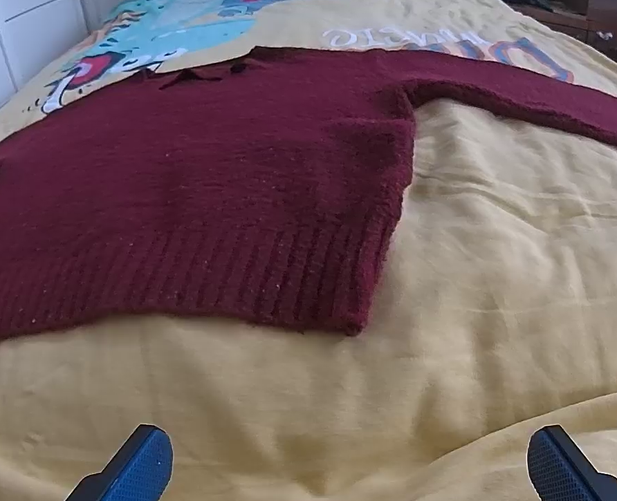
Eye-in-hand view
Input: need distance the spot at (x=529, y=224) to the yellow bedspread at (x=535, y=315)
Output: 8.2 cm
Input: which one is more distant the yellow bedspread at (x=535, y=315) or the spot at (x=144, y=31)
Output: The spot at (x=144, y=31)
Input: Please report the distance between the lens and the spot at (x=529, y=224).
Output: 27.6 cm
